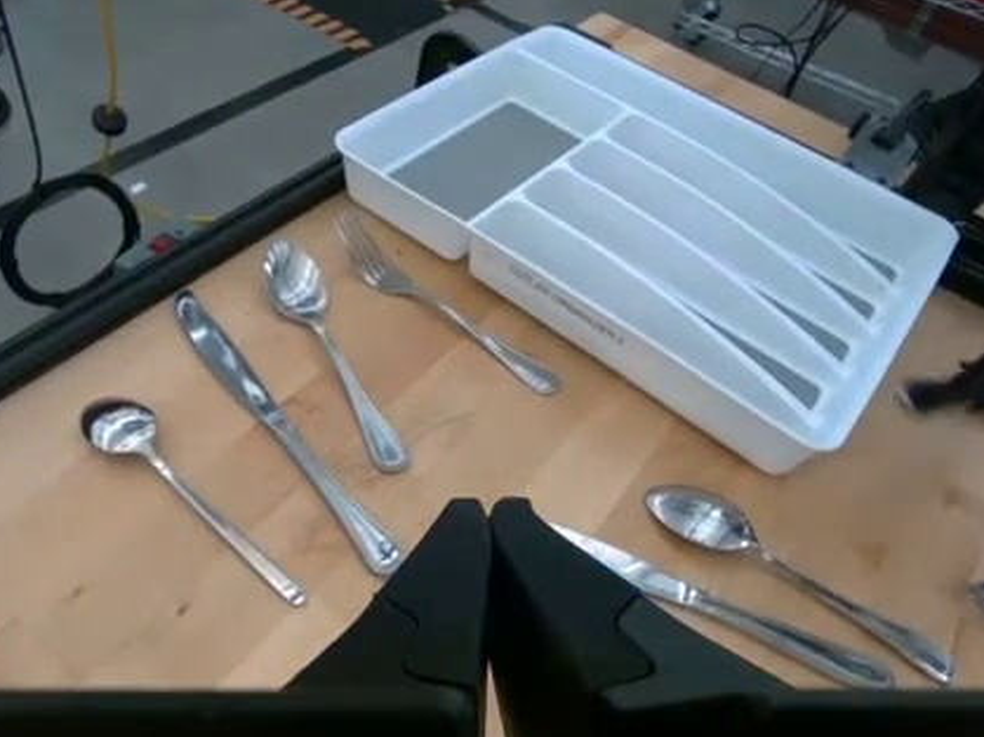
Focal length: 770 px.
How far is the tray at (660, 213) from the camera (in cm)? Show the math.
Physical size ≈ 39.3 cm
Edge pixels: (420, 89), (891, 366)
Size in pixels = √((891 − 420)² + (366 − 89)²) = 546 px
Depth = focal length × physical size / size in pixels = 770 × 39.3 / 546 = 55.4 cm
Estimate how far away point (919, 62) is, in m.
2.374
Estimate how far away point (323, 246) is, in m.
0.541
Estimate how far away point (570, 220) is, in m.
0.569
